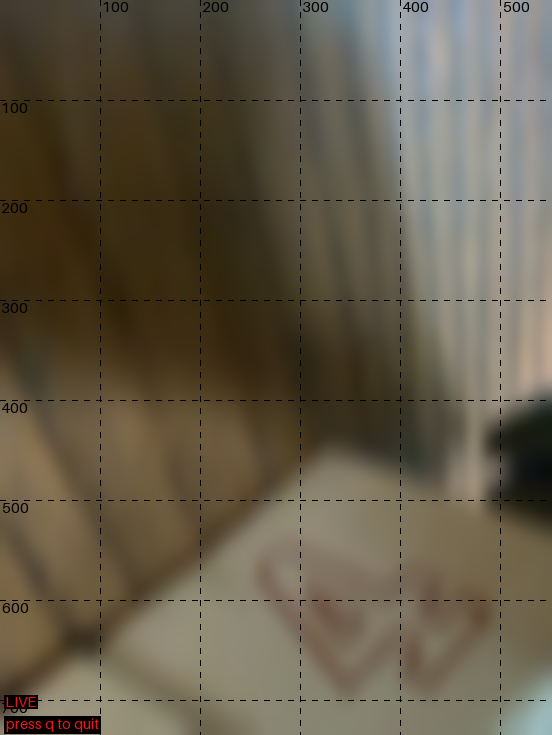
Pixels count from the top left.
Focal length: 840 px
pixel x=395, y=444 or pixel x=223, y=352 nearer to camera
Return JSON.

{"answer": "pixel x=223, y=352"}

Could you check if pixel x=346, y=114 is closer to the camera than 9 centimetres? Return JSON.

{"answer": true}

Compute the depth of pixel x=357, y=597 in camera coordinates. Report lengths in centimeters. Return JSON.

{"answer_cm": 6.5}

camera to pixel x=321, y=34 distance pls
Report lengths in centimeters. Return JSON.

{"answer_cm": 6.7}

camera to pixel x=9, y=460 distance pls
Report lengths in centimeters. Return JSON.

{"answer_cm": 5.5}

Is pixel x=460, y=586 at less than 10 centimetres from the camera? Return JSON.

{"answer": true}

